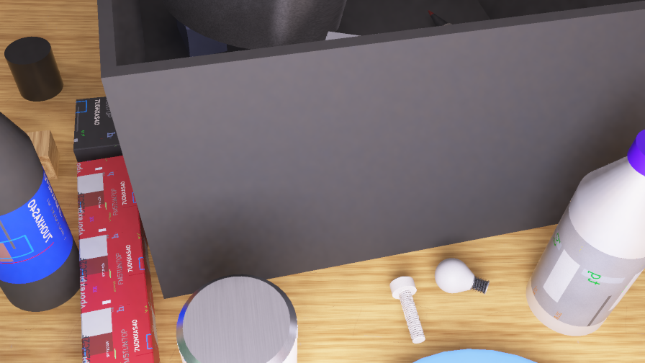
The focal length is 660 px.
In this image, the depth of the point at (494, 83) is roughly 40.8 centimetres.
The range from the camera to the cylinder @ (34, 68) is 60.6 centimetres.
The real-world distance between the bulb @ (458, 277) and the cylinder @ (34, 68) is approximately 42.4 centimetres.
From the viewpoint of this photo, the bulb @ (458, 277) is 49.5 centimetres away.
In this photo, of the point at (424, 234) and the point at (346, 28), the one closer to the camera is the point at (424, 234).
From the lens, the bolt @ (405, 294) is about 49.5 centimetres away.
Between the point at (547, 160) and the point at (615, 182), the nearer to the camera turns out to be the point at (615, 182).
